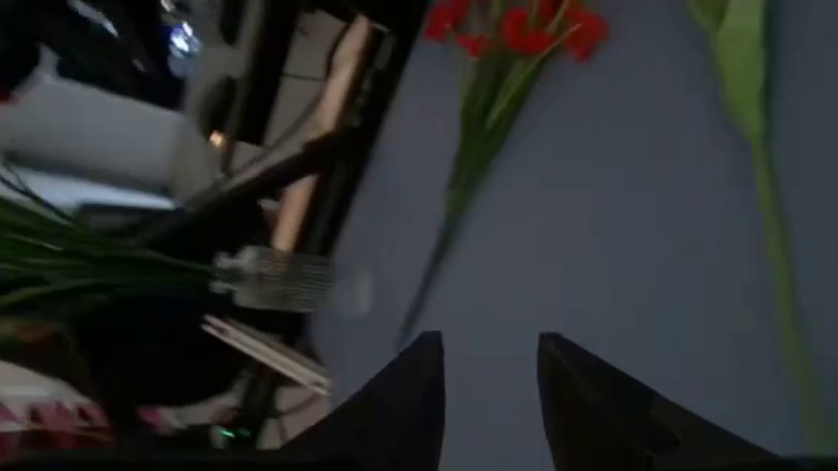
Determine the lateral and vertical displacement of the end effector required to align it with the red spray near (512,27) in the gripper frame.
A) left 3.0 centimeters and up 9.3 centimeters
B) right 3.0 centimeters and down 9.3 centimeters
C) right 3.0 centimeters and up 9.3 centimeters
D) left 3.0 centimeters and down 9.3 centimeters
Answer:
C) right 3.0 centimeters and up 9.3 centimeters
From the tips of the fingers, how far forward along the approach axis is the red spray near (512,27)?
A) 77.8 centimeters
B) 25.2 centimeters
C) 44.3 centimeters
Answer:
B) 25.2 centimeters
